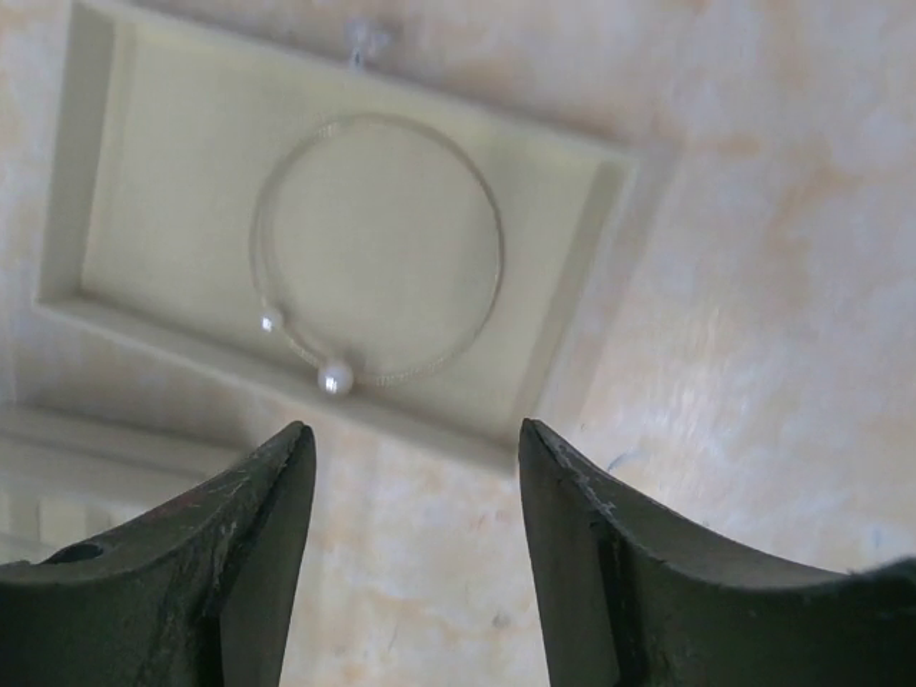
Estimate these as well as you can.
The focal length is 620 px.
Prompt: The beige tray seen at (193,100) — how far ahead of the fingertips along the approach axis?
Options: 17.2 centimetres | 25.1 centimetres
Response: 17.2 centimetres

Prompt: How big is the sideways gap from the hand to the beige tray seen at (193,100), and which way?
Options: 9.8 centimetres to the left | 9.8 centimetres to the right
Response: 9.8 centimetres to the left

